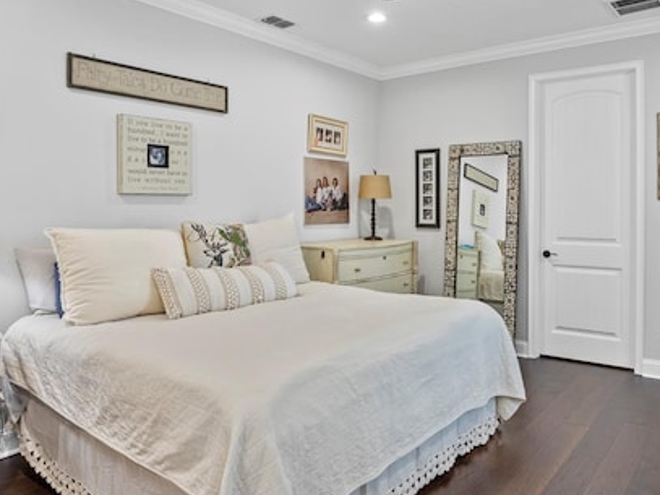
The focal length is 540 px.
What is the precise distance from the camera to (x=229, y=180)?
3.92 meters

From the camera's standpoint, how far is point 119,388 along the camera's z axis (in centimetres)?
209

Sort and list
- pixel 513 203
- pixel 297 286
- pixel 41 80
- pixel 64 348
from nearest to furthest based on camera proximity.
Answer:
pixel 64 348 → pixel 41 80 → pixel 297 286 → pixel 513 203

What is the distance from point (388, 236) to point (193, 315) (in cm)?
272

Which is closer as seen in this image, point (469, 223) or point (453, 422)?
point (453, 422)

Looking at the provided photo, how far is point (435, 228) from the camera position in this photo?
4862mm

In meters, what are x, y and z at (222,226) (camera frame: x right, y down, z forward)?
(-0.66, -0.14, 3.51)

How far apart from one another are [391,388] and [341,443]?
326mm

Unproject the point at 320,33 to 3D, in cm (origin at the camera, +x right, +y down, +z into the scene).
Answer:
(-7, -165, 411)

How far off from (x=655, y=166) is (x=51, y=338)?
12.4 ft

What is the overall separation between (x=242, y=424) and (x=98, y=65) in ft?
7.94

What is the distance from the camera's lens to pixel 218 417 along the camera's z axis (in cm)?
171

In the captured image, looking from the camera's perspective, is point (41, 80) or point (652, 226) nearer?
point (41, 80)

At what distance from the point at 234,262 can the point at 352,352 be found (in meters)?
1.50

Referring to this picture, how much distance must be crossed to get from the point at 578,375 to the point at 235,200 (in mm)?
2773

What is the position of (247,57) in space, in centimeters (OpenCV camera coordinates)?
(-59, -139, 398)

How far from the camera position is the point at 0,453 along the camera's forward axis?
9.67ft

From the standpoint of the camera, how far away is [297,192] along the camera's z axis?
14.5ft

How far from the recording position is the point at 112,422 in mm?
2115

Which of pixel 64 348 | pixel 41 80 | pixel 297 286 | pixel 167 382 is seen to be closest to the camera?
pixel 167 382

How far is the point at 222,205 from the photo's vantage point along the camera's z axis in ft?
12.8

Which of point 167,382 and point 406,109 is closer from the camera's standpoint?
point 167,382

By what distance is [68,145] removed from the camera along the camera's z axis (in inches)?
123
